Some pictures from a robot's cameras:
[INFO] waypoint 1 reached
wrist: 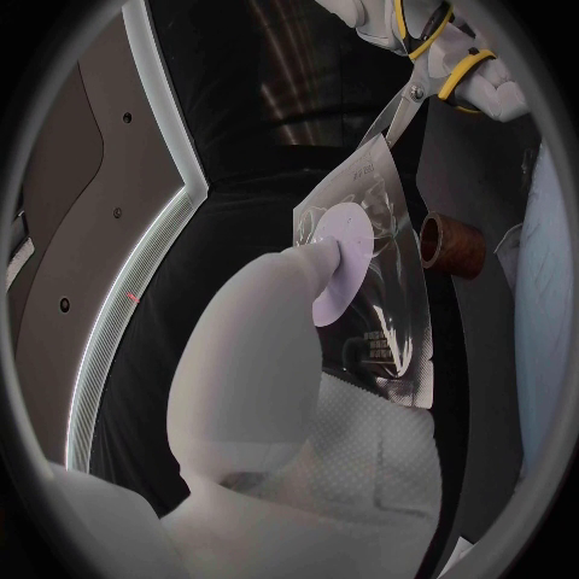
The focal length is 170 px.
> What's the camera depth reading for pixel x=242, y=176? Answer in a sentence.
Seen from the camera, pixel x=242, y=176 lies at a depth of 1243 millimeters.
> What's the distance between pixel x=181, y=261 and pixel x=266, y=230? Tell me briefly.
The distance from pixel x=181, y=261 to pixel x=266, y=230 is 678 millimeters.
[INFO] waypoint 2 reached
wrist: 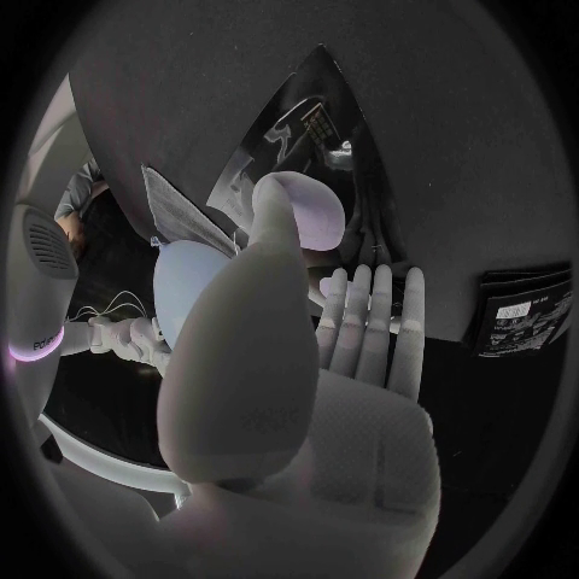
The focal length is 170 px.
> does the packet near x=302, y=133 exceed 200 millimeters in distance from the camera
nope
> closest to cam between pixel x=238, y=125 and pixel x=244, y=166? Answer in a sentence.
Of pixel x=238, y=125 and pixel x=244, y=166, the camera is closer to pixel x=238, y=125.
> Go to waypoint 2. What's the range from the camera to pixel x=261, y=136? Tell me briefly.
Pixel x=261, y=136 lies at roughly 94 millimeters from the camera.
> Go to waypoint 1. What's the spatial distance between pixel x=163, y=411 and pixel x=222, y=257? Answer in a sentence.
Pixel x=222, y=257 lies at a distance from pixel x=163, y=411 of about 765 millimeters.
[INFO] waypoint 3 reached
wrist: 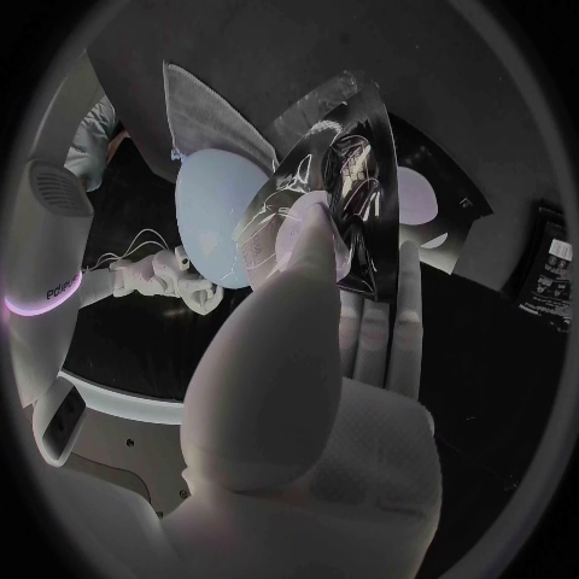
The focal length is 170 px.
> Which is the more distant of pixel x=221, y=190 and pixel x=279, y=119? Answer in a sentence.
Out of pixel x=221, y=190 and pixel x=279, y=119, the one further from the camera is pixel x=221, y=190.
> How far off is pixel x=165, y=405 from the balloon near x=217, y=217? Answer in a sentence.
A straight line from the balloon near x=217, y=217 to pixel x=165, y=405 would be 1876 millimeters long.
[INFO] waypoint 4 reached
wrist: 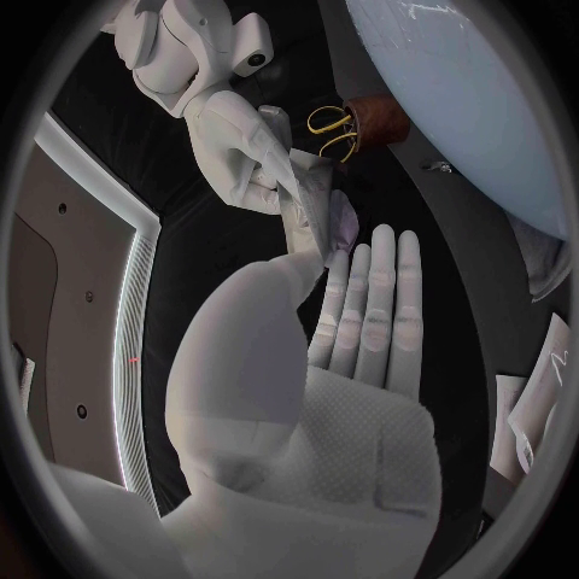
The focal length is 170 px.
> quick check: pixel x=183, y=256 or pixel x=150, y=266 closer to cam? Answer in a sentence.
For pixel x=183, y=256 versus pixel x=150, y=266, closer to the camera is pixel x=183, y=256.
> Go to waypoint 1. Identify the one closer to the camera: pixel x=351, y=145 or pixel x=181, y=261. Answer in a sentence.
Of pixel x=181, y=261 and pixel x=351, y=145, the one nearer the lens is pixel x=351, y=145.
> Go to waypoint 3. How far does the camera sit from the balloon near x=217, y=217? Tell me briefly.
The balloon near x=217, y=217 is at a depth of 204 millimeters.
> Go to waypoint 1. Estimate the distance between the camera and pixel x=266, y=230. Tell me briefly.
From the lens, pixel x=266, y=230 is about 951 millimeters away.
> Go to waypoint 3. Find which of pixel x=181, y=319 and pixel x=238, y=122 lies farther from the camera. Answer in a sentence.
Between pixel x=181, y=319 and pixel x=238, y=122, the one lying at greater depth is pixel x=181, y=319.
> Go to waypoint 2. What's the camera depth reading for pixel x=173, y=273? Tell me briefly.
The distance from the camera to pixel x=173, y=273 is 208 millimeters.
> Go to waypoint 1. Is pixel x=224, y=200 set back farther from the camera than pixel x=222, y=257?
yep
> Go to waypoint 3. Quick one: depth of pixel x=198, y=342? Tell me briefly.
Measured from the camera, pixel x=198, y=342 is 1376 millimeters away.
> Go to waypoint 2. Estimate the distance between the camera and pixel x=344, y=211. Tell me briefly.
Judging by eye, pixel x=344, y=211 is 122 millimeters from the camera.
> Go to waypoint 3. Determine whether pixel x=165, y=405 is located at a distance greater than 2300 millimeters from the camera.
nope
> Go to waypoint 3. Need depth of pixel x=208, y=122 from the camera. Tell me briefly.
Measured from the camera, pixel x=208, y=122 is 169 millimeters away.
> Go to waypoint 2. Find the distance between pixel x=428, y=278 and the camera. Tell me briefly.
The camera sees pixel x=428, y=278 at a depth of 135 millimeters.
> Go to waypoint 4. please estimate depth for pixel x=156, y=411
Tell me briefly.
Pixel x=156, y=411 sits 785 millimeters from the camera.
